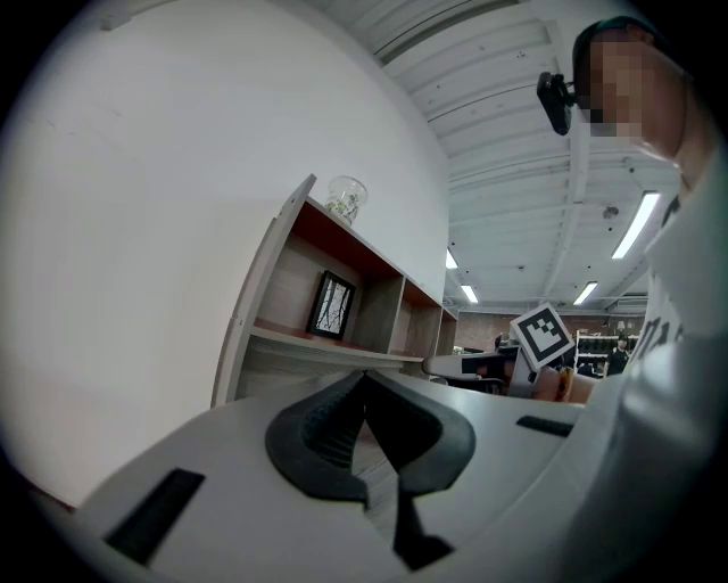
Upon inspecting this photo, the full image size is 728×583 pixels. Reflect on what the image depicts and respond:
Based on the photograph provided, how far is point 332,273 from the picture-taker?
1.347ft

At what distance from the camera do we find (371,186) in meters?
0.558

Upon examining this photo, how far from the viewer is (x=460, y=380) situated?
7.26 inches

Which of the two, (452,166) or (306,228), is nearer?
(306,228)

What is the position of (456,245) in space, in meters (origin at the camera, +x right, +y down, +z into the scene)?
(1.656, -0.787, 2.801)

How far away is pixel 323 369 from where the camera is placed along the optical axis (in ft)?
1.363

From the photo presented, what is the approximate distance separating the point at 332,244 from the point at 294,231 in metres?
0.091

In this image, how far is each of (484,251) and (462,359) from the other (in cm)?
330.9

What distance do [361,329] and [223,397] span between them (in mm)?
355

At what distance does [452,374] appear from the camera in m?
0.189

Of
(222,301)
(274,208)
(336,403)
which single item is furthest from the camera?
(274,208)

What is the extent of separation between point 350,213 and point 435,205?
35.42 inches

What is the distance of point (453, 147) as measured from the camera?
1336 mm

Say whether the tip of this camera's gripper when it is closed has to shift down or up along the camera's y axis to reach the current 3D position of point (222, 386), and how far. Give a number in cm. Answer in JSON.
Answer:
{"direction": "down", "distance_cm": 9.4}

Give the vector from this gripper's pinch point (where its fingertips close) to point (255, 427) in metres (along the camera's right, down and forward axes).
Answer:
(-0.048, -0.002, -0.063)

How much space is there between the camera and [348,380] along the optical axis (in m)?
0.096

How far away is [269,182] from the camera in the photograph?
1.046 feet

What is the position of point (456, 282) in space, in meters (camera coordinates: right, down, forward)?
(2.291, -0.160, 3.940)

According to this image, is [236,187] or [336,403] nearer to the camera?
[336,403]

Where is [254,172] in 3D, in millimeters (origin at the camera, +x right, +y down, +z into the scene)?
(-237, -254, 293)

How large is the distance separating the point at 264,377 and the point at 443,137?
85.55 inches

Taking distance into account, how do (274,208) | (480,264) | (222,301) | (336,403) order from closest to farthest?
1. (336,403)
2. (222,301)
3. (274,208)
4. (480,264)

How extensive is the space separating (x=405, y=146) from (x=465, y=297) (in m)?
4.711

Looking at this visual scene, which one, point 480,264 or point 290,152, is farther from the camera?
point 480,264

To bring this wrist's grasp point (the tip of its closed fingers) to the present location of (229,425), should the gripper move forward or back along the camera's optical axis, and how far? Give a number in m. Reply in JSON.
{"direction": "back", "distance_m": 0.065}

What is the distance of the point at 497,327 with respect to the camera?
4.340 m

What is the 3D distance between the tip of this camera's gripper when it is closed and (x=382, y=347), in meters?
0.311
